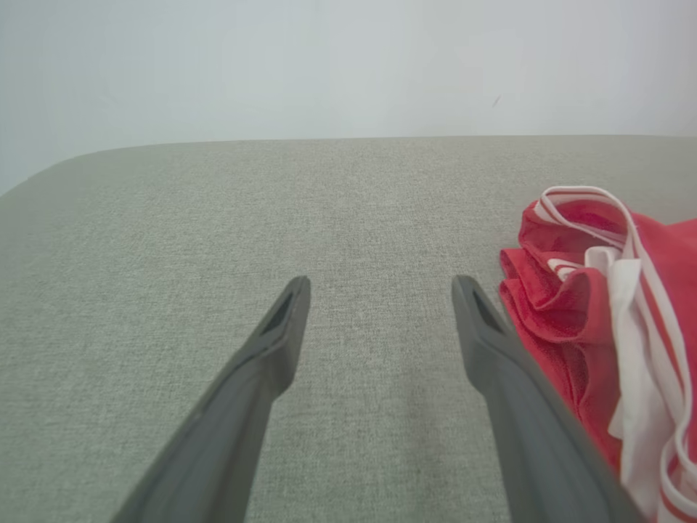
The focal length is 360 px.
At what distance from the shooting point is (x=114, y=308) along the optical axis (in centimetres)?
20.2

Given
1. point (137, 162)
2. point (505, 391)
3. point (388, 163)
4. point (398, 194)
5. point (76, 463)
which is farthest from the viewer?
point (137, 162)

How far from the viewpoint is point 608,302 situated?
143 mm

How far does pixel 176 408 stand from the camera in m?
0.16

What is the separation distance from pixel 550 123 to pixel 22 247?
0.69m

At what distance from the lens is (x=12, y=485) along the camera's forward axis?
137mm

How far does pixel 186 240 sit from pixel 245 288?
0.235 feet

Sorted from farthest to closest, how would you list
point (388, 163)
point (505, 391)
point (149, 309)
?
point (388, 163) > point (149, 309) > point (505, 391)

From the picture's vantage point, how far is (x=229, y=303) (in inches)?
7.81

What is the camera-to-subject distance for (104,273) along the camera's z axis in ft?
0.74

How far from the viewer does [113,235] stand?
25.8cm

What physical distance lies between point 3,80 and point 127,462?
26.69 inches

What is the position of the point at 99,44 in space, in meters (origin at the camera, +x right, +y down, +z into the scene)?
(-0.355, -0.309, 0.519)

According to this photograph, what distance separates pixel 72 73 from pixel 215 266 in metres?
0.53

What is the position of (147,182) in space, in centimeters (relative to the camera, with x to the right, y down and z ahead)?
(-17.9, -7.0, 32.6)

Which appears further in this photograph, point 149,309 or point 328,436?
point 149,309

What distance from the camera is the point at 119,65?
0.54m

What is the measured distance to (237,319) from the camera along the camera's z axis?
0.622ft

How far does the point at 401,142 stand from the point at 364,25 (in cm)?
24.8

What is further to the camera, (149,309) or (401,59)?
(401,59)

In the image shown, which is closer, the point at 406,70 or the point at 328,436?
the point at 328,436

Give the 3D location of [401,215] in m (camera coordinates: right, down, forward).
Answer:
(0.038, -0.033, 0.253)

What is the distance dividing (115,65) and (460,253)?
0.59 metres
